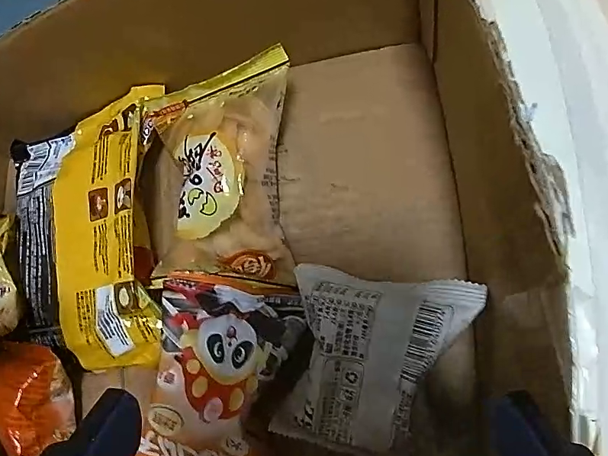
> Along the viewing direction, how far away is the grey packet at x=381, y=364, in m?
Roughly 0.19 m from the viewpoint.
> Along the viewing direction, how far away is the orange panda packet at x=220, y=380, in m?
Roughly 0.21 m from the viewpoint.
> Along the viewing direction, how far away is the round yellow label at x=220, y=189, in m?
Roughly 0.21 m from the viewpoint.
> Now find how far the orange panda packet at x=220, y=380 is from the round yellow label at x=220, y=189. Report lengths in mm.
Just about 87 mm.
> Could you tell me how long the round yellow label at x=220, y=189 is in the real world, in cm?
Best guess, 5 cm.
